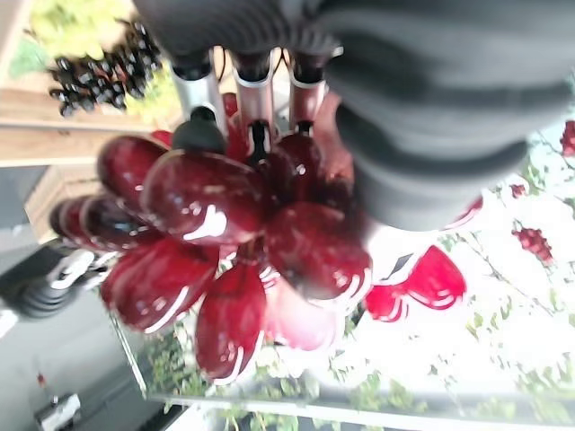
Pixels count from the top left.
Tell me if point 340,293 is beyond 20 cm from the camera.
No
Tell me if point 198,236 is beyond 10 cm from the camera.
No
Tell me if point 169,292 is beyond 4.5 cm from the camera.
Yes
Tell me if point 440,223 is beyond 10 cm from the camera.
No
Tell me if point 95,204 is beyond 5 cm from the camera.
Yes
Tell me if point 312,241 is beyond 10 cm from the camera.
No
